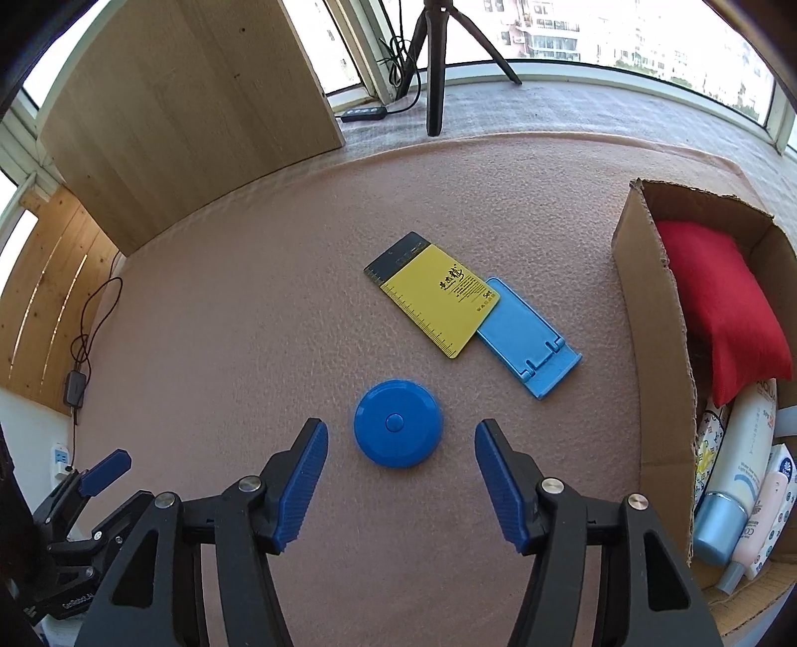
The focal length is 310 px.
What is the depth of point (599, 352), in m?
0.157
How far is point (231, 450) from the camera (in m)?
0.203
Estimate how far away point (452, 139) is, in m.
0.256
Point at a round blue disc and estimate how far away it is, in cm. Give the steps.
Position in the image: (397, 418)
Edges: (353, 423), (442, 423)
Apparent size = 442 − 353 = 89 px
Real size ≈ 5.0 cm
Depth = focal length × real size ÷ apparent size = 310 × 5.0 ÷ 89 = 17.4 cm
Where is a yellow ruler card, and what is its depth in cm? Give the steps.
Position in the image: (438, 293)
Edges: (408, 315), (460, 263)
Apparent size = √((460 − 408)² + (315 − 263)²) = 74 px
Real size ≈ 5.0 cm
Depth = focal length × real size ÷ apparent size = 310 × 5.0 ÷ 74 = 20.9 cm
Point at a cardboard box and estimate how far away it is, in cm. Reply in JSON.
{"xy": [651, 304], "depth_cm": 11.9}
